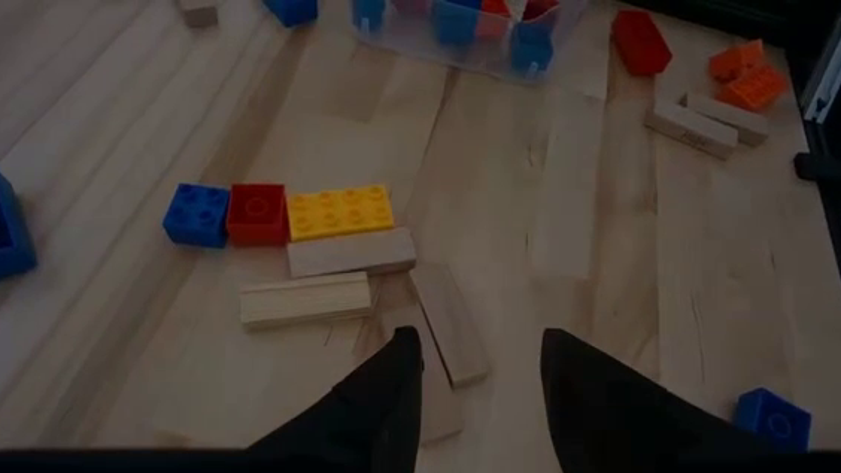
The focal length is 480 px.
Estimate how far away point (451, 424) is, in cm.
25.6
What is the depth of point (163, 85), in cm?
35.7
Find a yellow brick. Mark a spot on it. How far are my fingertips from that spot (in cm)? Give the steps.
Where the fingertips would meet: at (488, 357), depth ≈ 11.0 cm
Yellow brick: at (328, 214), depth ≈ 29.9 cm
Forward = object depth - fingertip depth = 29.9 - 11.0 = 18.9 cm
Right of the fingertips ≈ -8.1 cm
Down from the fingertips ≈ -5.6 cm
Total distance = √(forward² + right² + down²) = √(18.9² + (-8.1)² + (-5.6)²) = 21.3 cm
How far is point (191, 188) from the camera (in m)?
0.293
